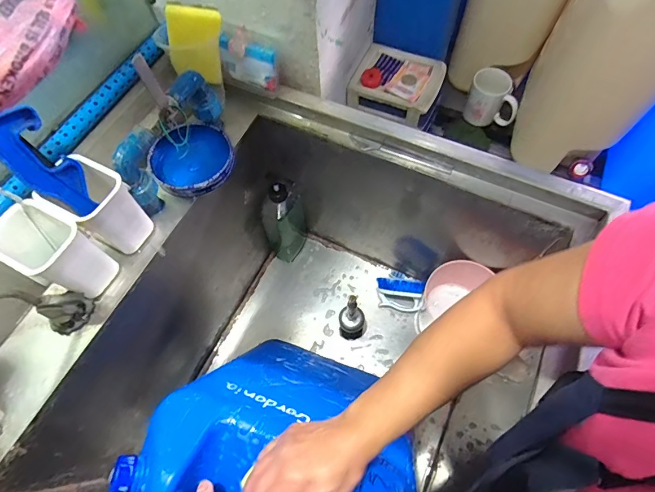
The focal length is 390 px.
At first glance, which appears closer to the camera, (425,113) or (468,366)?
(468,366)

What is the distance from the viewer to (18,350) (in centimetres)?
49.9

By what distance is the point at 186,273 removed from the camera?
0.82 meters

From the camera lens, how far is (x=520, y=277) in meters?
0.35

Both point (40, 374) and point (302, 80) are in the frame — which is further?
point (302, 80)

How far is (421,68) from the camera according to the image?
77.9 cm

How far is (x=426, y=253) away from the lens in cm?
91.6

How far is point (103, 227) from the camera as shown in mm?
471

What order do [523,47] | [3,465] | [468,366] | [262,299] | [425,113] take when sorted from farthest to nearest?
[523,47], [262,299], [425,113], [3,465], [468,366]

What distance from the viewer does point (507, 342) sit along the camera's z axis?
0.37 meters

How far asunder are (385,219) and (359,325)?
1.040ft

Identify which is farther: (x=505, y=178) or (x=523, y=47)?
(x=523, y=47)

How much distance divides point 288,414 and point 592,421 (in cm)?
34.2

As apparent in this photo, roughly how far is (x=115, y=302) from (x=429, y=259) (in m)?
0.66

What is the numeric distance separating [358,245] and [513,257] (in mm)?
407

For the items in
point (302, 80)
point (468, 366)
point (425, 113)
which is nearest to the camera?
point (468, 366)

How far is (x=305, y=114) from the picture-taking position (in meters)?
0.64

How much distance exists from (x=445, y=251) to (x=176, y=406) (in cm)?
71.7

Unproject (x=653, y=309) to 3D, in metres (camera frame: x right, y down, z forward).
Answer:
(0.186, 0.036, 0.218)

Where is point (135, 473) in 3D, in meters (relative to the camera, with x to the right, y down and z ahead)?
(-0.204, 0.241, 0.417)

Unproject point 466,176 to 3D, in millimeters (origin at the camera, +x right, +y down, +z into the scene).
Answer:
(209, -104, 577)

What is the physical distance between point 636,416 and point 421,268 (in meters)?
0.73

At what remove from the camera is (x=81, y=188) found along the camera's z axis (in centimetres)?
48.2
